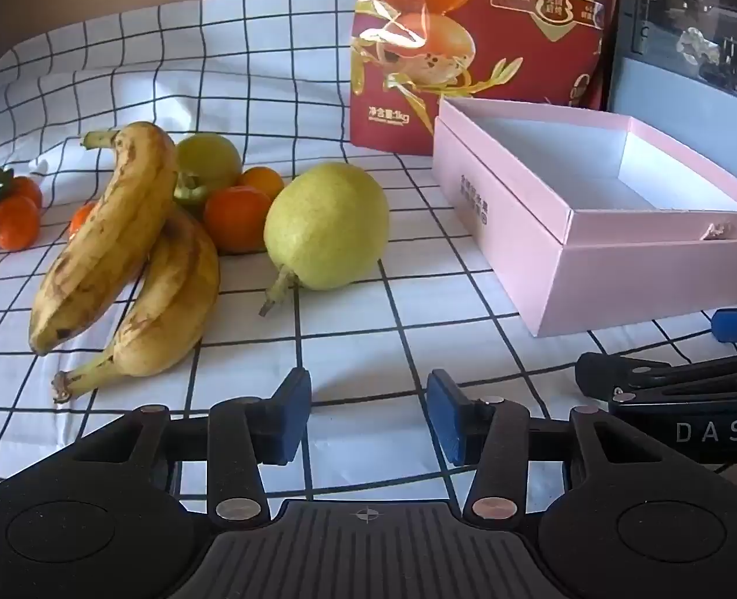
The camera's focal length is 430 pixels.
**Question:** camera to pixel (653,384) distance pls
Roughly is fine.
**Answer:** roughly 0.13 m

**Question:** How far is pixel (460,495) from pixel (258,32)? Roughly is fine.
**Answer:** roughly 0.44 m

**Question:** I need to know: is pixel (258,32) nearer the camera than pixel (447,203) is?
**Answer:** no

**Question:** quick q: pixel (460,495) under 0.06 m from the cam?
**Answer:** no

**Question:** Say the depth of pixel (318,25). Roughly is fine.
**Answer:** roughly 0.38 m

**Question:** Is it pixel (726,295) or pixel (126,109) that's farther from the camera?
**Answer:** pixel (126,109)

